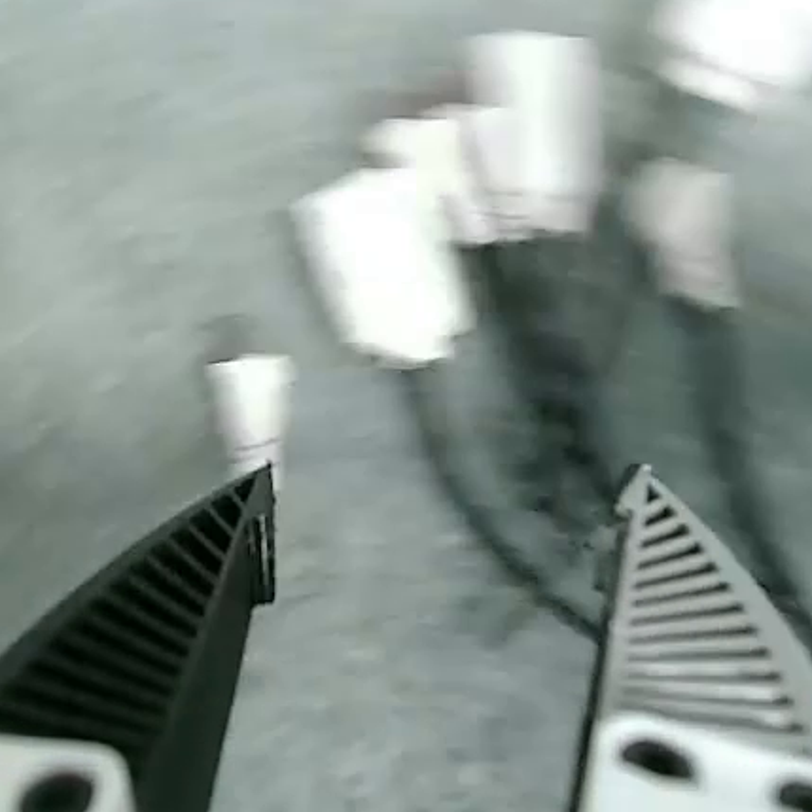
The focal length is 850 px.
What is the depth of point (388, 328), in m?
0.241
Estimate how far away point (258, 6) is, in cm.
29.6
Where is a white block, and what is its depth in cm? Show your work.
Pixel: (383, 264)
Endpoints: (353, 172), (417, 365)
Size in pixels = √((417 − 353)² + (365 − 172)²) = 203 px
Real size ≈ 5.9 cm
Distance = focal length × real size ÷ size in pixels = 850 × 5.9 ÷ 203 = 24.7 cm
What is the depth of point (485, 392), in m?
0.243
